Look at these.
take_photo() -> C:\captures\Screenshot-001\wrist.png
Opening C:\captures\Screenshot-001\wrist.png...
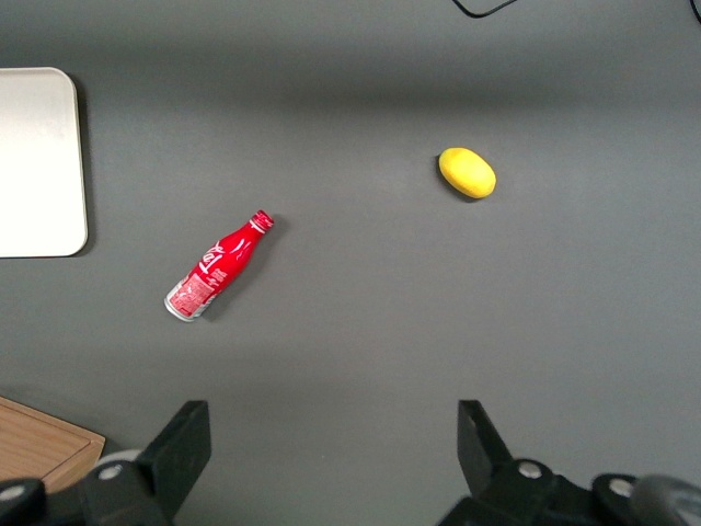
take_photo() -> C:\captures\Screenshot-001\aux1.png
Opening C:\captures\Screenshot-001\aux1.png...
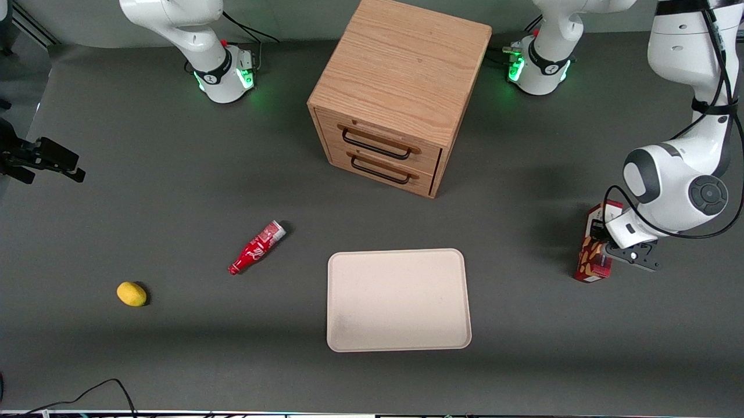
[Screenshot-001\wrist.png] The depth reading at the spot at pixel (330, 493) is 63.6 cm.
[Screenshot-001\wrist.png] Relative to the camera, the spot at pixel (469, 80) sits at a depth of 56.8 cm.
